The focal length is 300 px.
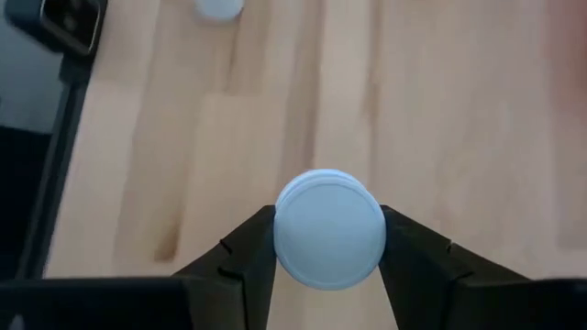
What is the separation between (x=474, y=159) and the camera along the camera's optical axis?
233mm

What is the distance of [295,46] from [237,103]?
0.224 ft

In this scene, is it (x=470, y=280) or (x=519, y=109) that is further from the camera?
(x=519, y=109)

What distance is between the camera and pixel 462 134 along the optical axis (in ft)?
0.772

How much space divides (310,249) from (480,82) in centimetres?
23.3

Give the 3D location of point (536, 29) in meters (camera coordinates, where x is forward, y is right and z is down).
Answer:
(0.248, 0.204, -0.116)

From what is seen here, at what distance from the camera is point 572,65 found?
243mm

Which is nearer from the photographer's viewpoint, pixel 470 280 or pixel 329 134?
pixel 470 280

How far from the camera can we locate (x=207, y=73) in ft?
0.792

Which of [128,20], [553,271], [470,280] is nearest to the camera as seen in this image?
[470,280]

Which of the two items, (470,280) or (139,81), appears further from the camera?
(139,81)

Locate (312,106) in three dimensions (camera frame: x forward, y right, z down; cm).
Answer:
(23.8, 1.4, -4.8)

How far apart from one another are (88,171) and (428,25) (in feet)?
0.994

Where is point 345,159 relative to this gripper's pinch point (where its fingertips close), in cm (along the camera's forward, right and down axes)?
(12.3, 2.9, -2.4)

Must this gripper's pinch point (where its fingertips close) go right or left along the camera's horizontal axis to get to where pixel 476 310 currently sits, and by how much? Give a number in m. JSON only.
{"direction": "right", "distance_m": 0.022}

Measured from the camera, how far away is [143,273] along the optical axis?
220 millimetres

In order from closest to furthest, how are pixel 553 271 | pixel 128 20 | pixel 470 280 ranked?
pixel 470 280, pixel 553 271, pixel 128 20

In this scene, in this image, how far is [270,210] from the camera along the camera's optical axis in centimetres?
9.9

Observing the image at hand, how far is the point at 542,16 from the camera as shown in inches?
9.85

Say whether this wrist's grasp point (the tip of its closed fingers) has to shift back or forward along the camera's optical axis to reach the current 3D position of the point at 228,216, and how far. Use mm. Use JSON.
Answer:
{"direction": "forward", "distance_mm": 117}

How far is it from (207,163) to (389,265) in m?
0.175

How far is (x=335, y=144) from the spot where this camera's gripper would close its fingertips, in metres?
0.131

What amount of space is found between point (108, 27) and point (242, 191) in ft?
0.593

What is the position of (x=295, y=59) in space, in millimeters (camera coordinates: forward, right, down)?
(243, 1, -88)

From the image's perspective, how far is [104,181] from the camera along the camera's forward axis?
0.230m

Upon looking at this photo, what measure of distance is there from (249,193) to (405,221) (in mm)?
156

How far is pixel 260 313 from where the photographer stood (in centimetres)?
7.8
